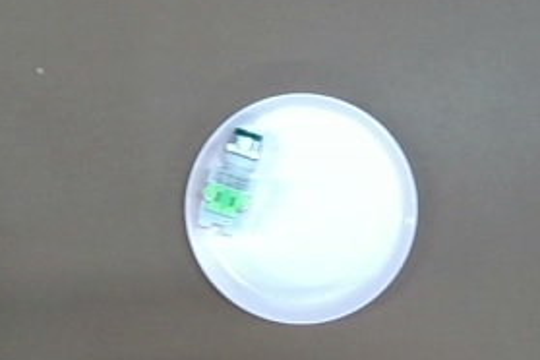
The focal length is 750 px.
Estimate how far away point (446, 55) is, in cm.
60.3
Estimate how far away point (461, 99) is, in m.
0.606
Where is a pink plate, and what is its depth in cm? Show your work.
Pixel: (345, 262)
Edges: (184, 209), (417, 209)
Span in pixels = 417 - 184 = 233 px
Real span ~ 18.7 cm
Depth = focal length * real span / span in pixels = 750 * 18.7 / 233 = 60.2 cm
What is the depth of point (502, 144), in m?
0.609
